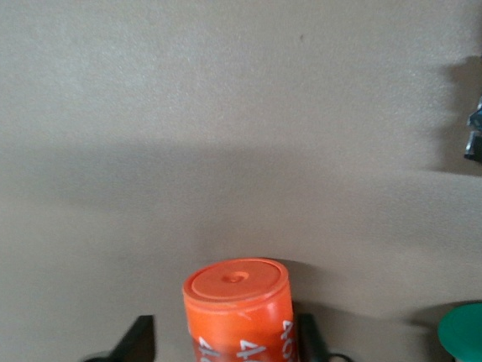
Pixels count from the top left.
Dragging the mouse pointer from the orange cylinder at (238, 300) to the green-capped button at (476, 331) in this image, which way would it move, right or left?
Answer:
Right.
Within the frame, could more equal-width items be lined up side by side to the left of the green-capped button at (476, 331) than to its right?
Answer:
Yes.
